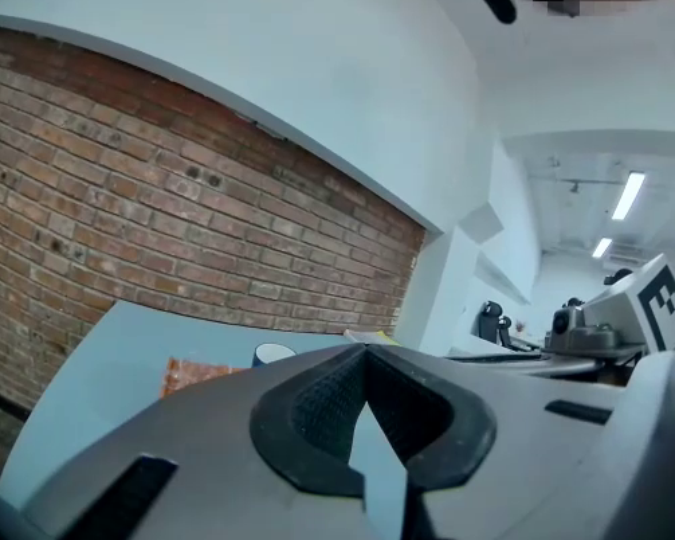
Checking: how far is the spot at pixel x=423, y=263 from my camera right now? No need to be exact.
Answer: Somewhere near 43 in.
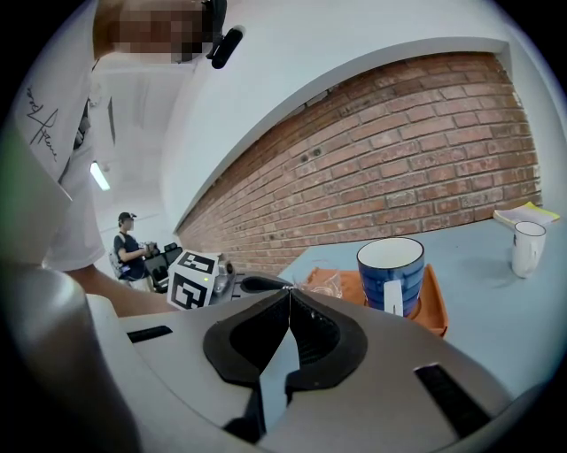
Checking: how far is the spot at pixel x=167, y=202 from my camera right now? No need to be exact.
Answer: Somewhere near 94 in.
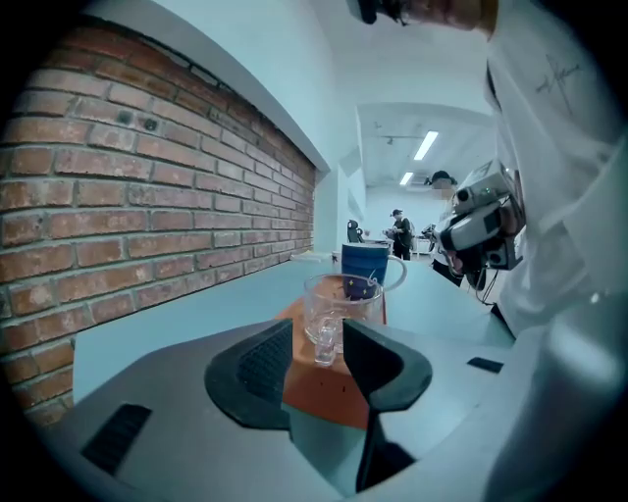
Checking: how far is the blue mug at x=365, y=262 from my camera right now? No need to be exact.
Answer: Somewhere near 8 in.
